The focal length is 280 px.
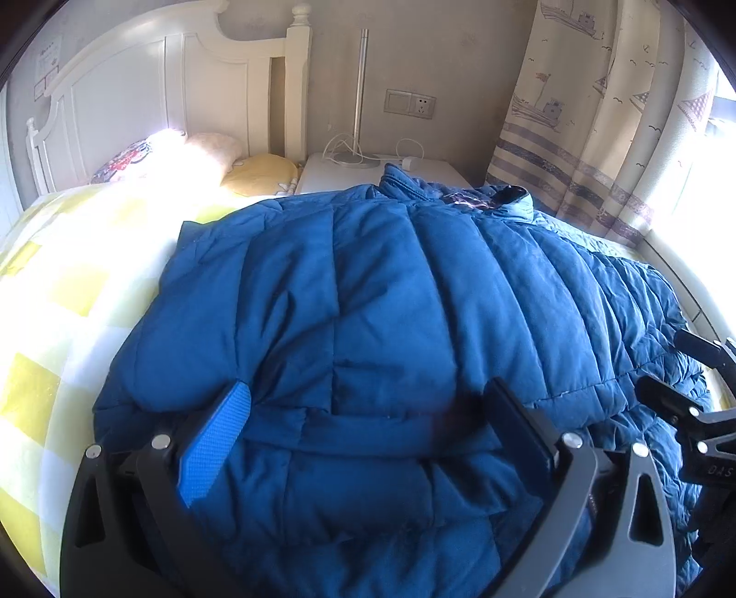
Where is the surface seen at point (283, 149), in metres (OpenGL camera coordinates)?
(-0.291, 0.529, -0.841)

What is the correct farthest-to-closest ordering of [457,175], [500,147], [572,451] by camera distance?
[457,175] → [500,147] → [572,451]

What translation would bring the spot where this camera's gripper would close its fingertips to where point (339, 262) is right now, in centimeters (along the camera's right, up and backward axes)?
(-1.4, 5.5, -1.0)

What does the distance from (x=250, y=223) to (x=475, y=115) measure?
101.5cm

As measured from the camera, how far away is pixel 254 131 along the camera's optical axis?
2.532 feet

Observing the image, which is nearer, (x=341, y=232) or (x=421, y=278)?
(x=421, y=278)

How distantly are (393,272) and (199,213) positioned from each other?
0.246 m

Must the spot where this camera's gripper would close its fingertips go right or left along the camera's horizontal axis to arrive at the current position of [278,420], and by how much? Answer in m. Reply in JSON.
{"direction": "left", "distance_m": 0.033}

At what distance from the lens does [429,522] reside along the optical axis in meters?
0.079

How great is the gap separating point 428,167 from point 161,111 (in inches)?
38.89

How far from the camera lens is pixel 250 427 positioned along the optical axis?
94mm

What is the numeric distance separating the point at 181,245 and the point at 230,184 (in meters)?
0.630

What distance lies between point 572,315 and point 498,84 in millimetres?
1042

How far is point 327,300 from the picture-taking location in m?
0.122

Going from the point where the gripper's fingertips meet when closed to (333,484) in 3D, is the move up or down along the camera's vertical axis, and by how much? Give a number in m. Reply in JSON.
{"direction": "down", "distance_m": 0.028}

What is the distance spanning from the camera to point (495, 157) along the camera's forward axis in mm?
724

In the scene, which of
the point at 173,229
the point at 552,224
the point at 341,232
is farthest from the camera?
the point at 552,224

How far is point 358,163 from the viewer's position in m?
0.797

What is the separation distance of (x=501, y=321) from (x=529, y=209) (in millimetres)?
226

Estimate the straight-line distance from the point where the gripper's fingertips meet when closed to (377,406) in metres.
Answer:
0.030

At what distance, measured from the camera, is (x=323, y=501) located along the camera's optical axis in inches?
3.16

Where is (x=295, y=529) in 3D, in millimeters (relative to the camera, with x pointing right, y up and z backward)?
(-25, -77, -73)

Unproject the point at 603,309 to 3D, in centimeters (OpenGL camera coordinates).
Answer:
(16.5, -0.4, -14.9)

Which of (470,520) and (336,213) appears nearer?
(470,520)

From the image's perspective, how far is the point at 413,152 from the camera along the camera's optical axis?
3.029ft

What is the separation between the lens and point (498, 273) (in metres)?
0.151

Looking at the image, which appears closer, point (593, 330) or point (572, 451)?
point (572, 451)
